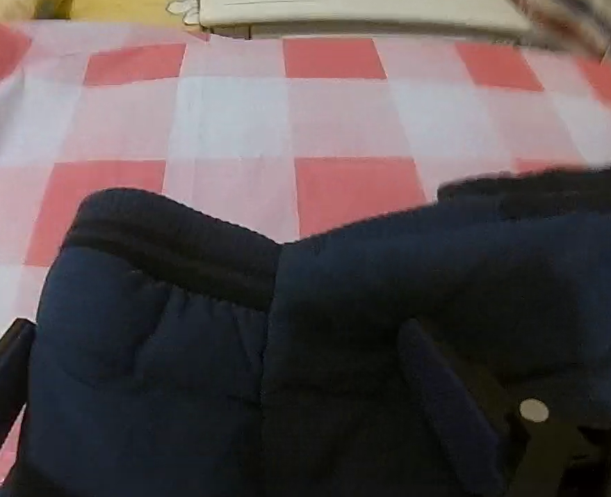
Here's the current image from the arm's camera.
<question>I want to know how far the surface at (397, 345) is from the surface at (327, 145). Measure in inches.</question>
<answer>4.3 inches</answer>
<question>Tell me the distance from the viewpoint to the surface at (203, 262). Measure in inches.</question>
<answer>4.6 inches</answer>
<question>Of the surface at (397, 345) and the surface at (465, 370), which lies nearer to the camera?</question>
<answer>The surface at (465, 370)</answer>
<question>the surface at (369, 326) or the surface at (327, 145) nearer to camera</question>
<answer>The surface at (369, 326)</answer>
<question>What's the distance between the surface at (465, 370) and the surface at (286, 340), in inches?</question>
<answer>1.8 inches</answer>
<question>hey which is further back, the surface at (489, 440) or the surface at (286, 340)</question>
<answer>The surface at (286, 340)</answer>
